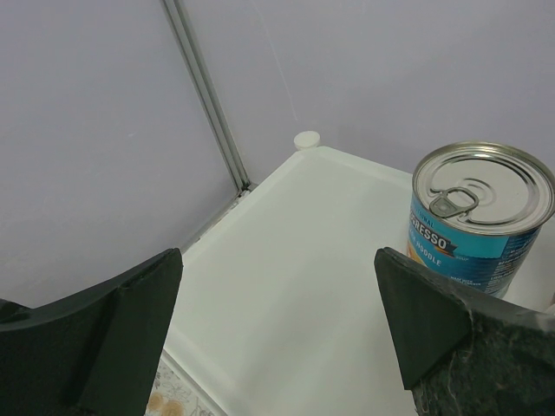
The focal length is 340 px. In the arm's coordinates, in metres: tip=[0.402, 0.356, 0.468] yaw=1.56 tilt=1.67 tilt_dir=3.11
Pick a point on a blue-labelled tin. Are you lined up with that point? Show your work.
Blue-labelled tin: at (484, 195)
Going straight down, the gripper lands at: (323, 382)
Offset right in the picture ≈ 0.124 m
Offset up in the picture ≈ 0.070 m
Picture right, in the arm's axes = (cos(yaw), sin(yaw)) = (cos(1.56), sin(1.56)) = (0.011, 1.000)
Picture up, in the arm's axes = (-sin(yaw), cos(yaw)) = (-1.000, 0.011)
Move = offset right × picture right + offset up × picture up = 0.124 × (0.011, 1.000) + 0.070 × (-1.000, 0.011) = (-0.069, 0.125) m
Target = tip + move = (0.402, 0.356) + (-0.069, 0.125) = (0.333, 0.481) m
Distance to move = √((-0.069)² + 0.125²) = 0.143 m
Lined up (within 0.02 m)? 0.143 ≥ 0.02, so no
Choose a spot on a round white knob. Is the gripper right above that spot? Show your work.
Round white knob: at (305, 140)
Going straight down, the gripper lands at: (323, 382)
Offset right in the picture ≈ 0.005 m, ignoring height (the point only appears left of the landing spot because of the viewpoint)
Offset up in the picture ≈ 0.298 m
Picture right, in the arm's axes = (cos(yaw), sin(yaw)) = (cos(1.56), sin(1.56)) = (0.011, 1.000)
Picture up, in the arm's axes = (-sin(yaw), cos(yaw)) = (-1.000, 0.011)
Move = offset right × picture right + offset up × picture up = 0.005 × (0.011, 1.000) + 0.298 × (-1.000, 0.011) = (-0.298, 0.008) m
Target = tip + move = (0.402, 0.356) + (-0.298, 0.008) = (0.104, 0.364) m
Distance to move = √((-0.298)² + 0.008²) = 0.298 m
Lined up (within 0.02 m)? 0.298 ≥ 0.02, so no
